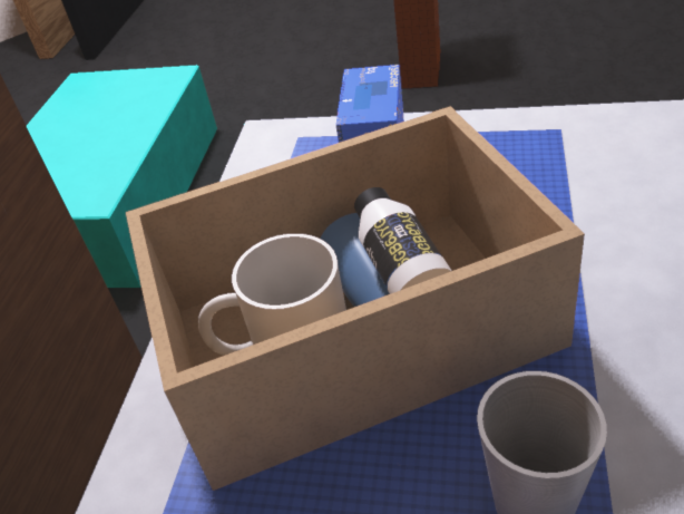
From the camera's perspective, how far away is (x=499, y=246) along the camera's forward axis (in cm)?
60.9

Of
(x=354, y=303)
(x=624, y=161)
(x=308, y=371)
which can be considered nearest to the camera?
(x=308, y=371)

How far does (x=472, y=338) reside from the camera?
51.4cm

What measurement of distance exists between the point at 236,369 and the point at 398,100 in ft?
1.308

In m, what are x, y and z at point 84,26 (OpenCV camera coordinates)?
(-0.997, -0.892, 2.660)

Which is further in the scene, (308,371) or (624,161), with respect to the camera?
(624,161)

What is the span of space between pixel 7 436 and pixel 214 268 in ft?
1.645

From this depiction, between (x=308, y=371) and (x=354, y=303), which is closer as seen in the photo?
(x=308, y=371)

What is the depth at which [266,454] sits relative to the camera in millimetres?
511

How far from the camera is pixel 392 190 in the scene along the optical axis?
25.69 inches

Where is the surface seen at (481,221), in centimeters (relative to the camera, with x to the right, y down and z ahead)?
(12.5, -3.2, 62.7)

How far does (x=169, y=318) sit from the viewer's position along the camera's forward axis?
52.7cm

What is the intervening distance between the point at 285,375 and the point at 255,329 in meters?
0.072

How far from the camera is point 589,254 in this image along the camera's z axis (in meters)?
0.639

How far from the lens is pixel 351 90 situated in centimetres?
76.0

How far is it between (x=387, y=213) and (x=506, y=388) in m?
0.168

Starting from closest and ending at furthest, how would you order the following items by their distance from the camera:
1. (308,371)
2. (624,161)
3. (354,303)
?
(308,371) → (354,303) → (624,161)

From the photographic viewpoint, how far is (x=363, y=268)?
577 millimetres

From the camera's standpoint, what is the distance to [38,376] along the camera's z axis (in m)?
0.999

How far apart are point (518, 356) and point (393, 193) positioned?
0.195m

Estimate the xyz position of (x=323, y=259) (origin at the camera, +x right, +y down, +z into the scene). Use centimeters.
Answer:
(-1.5, 0.2, 55.6)

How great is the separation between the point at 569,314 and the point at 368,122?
0.947 ft
